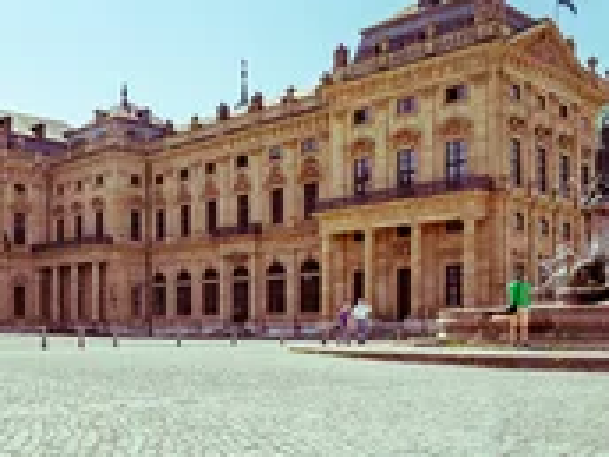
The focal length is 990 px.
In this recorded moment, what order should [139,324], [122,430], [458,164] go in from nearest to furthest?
[122,430] → [458,164] → [139,324]

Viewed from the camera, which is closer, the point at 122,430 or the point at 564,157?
the point at 122,430

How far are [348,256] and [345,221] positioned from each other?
2216 mm

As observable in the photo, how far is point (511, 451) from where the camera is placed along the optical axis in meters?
7.21

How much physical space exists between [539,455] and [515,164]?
3776 cm

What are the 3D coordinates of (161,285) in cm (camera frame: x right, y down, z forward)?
(-873, 342, 6070)

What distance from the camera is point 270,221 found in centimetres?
5397

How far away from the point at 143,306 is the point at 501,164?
2697cm

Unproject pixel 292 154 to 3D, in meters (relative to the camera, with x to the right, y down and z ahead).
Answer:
(-0.63, -4.02, 52.92)

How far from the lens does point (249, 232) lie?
54.3 meters

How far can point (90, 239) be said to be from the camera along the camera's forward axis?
6264 centimetres

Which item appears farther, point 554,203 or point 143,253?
point 143,253

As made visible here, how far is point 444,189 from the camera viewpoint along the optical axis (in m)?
43.7

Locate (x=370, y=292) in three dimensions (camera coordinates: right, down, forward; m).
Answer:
(3.12, 2.96, 46.51)

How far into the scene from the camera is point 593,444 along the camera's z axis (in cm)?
757

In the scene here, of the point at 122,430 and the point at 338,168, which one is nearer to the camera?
the point at 122,430

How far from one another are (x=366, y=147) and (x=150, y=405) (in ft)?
126

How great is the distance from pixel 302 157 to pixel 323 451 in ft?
149

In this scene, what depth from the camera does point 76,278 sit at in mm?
63664

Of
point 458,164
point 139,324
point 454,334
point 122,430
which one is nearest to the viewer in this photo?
point 122,430

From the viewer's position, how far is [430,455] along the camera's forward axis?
7054 millimetres

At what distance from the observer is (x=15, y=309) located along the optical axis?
6501cm

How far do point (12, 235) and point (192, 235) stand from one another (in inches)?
562
